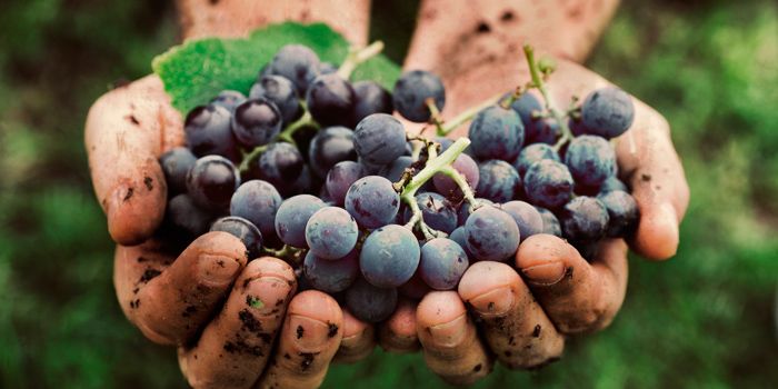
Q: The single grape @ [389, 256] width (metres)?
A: 0.019 metres.
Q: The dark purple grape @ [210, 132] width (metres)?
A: 0.018 metres.
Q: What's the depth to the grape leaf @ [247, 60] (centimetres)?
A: 41.5 centimetres.
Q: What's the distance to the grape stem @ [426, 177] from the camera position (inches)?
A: 13.3 inches.
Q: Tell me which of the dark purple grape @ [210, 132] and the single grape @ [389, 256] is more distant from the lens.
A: The dark purple grape.
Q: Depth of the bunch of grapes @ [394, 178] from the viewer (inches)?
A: 13.8 inches.
